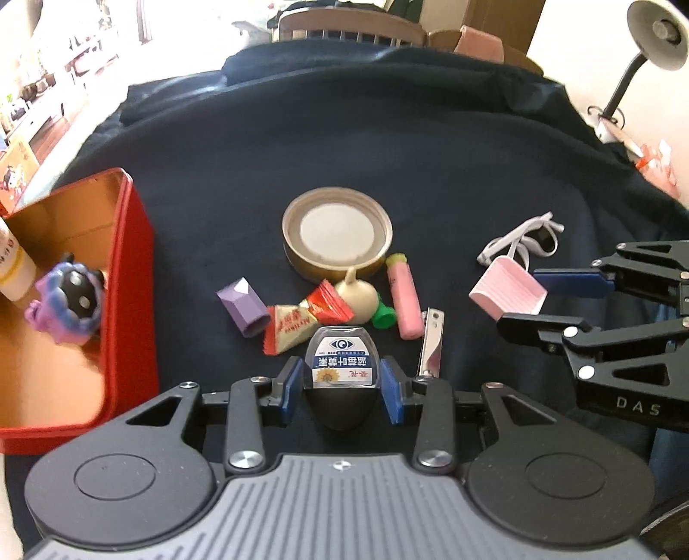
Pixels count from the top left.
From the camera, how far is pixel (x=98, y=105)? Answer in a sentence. The scene depth at pixel (x=98, y=105) is 36.9 centimeters.
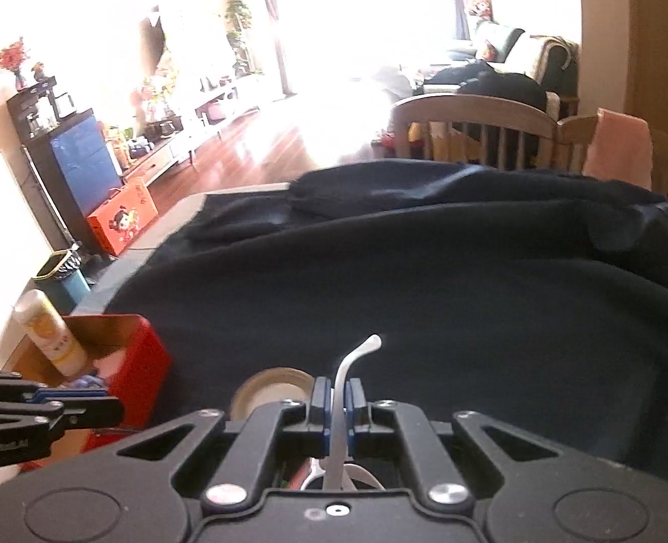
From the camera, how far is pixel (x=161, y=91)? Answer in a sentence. The scene depth at pixel (x=161, y=91) is 284.6 centimeters.
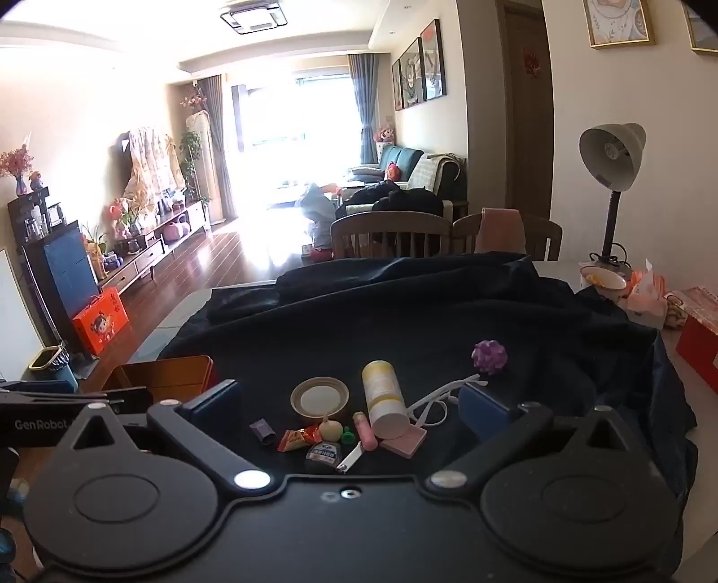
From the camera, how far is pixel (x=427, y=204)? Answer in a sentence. The scene depth at pixel (x=427, y=204) is 202.7 centimeters.
